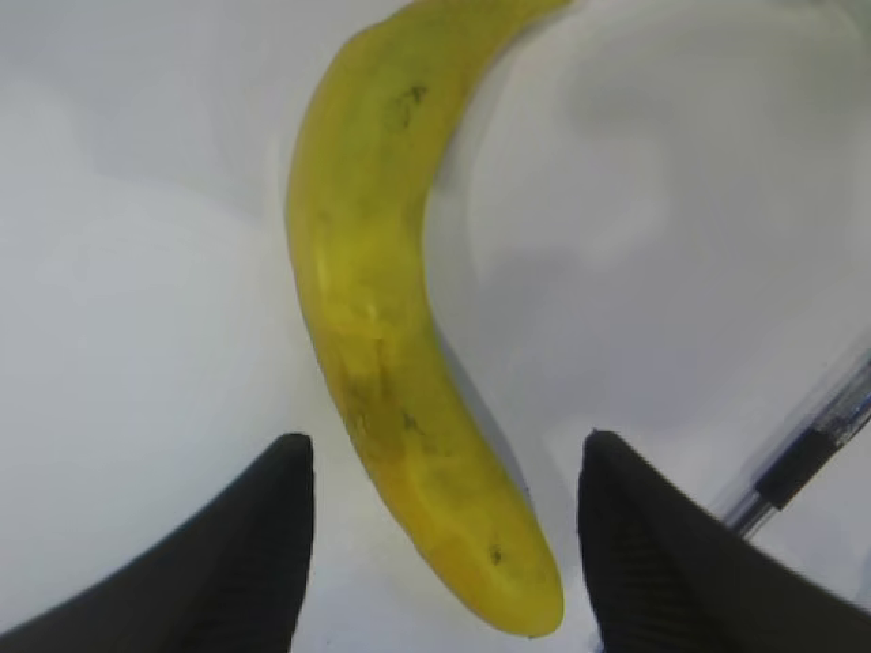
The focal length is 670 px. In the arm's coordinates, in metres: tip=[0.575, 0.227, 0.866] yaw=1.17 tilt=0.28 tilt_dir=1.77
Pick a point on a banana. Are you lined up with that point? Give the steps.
Banana: pixel (391, 95)
Spot straight below the gripper: (401, 388)
Gap right in the image ~ 0.000 m
Gap up in the image ~ 0.070 m
Image right, in the arm's axes = (cos(yaw), sin(yaw)) = (cos(1.17), sin(1.17)) = (0.390, 0.921)
Image up, in the arm's axes = (-sin(yaw), cos(yaw)) = (-0.921, 0.390)
Move = gap right * image right + gap up * image up = 0.000 * (0.390, 0.921) + 0.070 * (-0.921, 0.390) = (-0.064, 0.027) m
Target = tip + move = (0.575, 0.227) + (-0.064, 0.027) = (0.511, 0.254) m
Length of the move = sqrt((-0.064)**2 + 0.027**2) = 0.069 m
Lined up (within 0.02 m)? 0.069 >= 0.02, so no
